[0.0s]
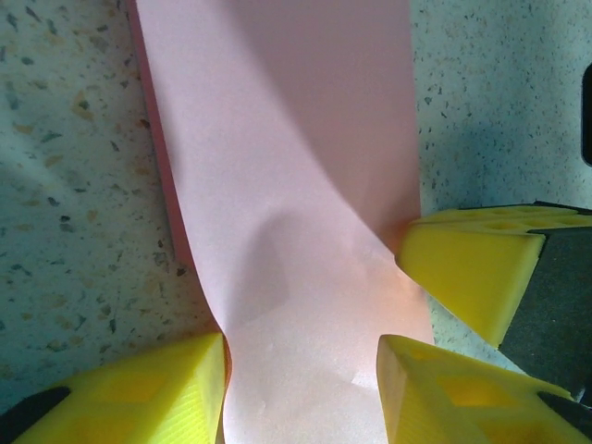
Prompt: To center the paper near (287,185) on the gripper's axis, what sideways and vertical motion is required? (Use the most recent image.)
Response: Left: 0.5 cm, then up: 3.3 cm.

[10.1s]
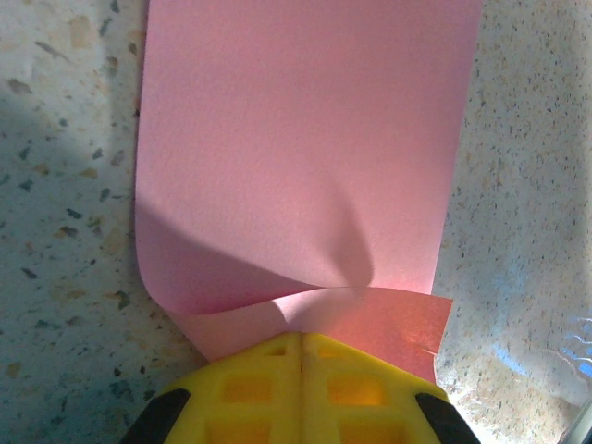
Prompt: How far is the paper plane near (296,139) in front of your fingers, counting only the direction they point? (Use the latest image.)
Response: 1.8 cm.

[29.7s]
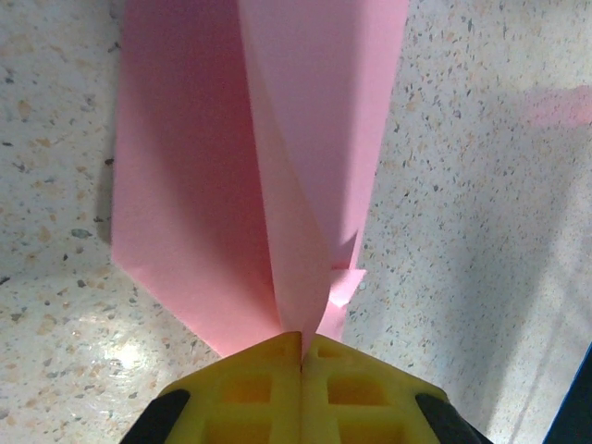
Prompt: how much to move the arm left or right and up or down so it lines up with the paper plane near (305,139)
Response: Right: 0.1 cm, then up: 4.1 cm.

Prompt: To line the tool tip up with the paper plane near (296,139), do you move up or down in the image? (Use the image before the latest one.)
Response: Up.

